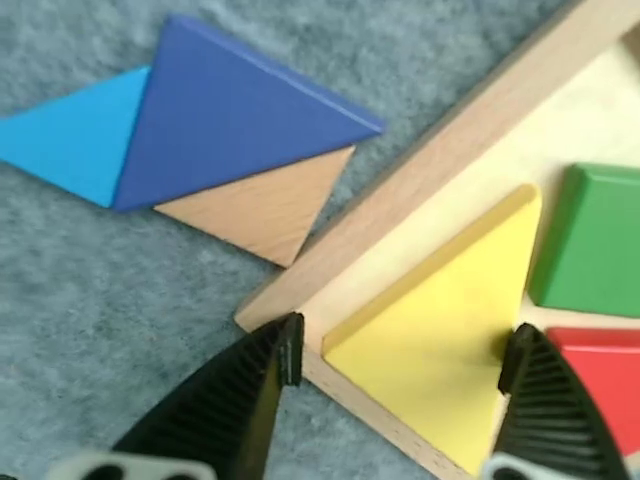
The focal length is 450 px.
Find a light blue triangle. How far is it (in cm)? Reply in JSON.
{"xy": [70, 139], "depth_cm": 9.5}
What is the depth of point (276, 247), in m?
0.107
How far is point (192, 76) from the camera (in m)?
0.088
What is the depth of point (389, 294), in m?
0.117
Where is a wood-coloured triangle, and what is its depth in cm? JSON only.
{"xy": [255, 211], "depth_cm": 10.3}
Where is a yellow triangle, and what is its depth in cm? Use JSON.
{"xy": [449, 301], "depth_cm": 11.1}
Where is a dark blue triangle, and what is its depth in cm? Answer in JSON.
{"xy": [231, 111], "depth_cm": 9.1}
